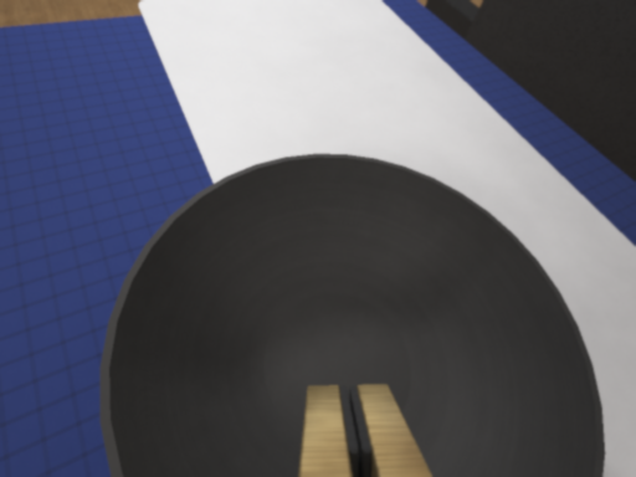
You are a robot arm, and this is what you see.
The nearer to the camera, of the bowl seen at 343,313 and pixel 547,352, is pixel 547,352.
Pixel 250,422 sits 17.2 centimeters from the camera.
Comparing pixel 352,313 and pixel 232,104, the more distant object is pixel 232,104.
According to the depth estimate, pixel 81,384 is 17.6 centimeters from the camera.
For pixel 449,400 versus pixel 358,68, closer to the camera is pixel 449,400.
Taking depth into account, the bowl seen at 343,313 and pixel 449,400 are 7.1 centimeters apart.
